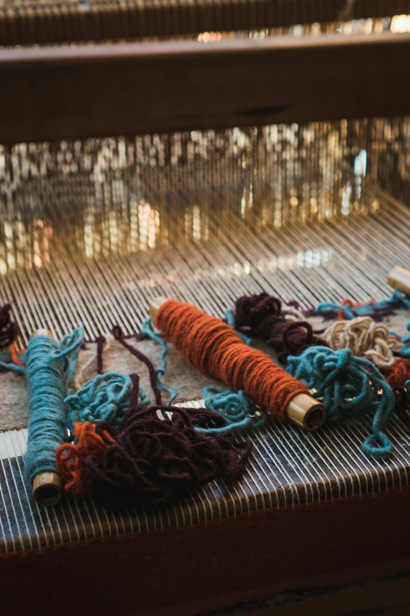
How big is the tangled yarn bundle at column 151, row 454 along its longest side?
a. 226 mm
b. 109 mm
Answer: b
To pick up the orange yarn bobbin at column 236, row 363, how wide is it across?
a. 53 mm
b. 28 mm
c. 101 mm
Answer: b
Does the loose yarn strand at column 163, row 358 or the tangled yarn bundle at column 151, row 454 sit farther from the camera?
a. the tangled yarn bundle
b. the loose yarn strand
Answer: b
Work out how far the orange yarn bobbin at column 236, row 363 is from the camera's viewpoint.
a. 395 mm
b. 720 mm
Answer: b
